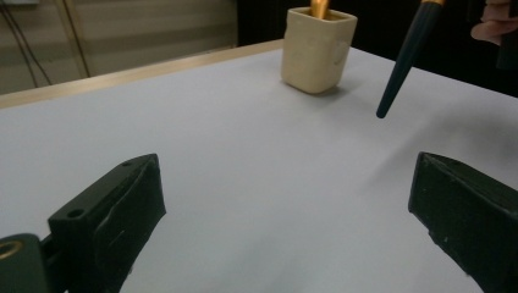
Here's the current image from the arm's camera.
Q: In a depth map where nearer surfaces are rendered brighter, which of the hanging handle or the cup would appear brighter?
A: the hanging handle
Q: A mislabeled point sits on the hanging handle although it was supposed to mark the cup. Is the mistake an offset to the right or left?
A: right
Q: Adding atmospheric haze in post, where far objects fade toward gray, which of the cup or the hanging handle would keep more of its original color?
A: the hanging handle
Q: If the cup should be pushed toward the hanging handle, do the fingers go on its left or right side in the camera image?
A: left
